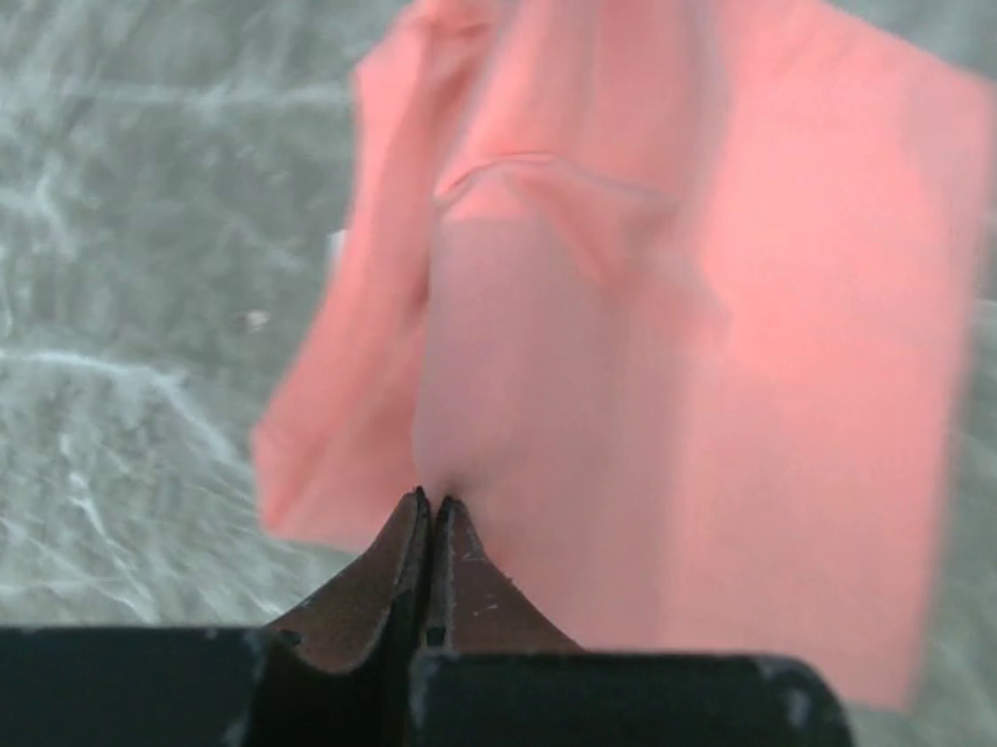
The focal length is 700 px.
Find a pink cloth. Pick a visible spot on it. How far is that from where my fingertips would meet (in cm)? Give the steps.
Where the fingertips would meet: pixel (438, 514), depth ≈ 14.9 cm
Pink cloth: pixel (649, 301), depth ≈ 26.5 cm
Ahead = object depth − fingertip depth = 26.5 − 14.9 = 11.6 cm
Right of the fingertips ≈ 7.6 cm
Down from the fingertips ≈ -6.7 cm
Distance = √(ahead² + right² + down²) = √(11.6² + 7.6² + (-6.7)²) = 15.4 cm
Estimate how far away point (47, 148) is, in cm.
27.2
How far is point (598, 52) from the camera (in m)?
0.26
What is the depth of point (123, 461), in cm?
26.9
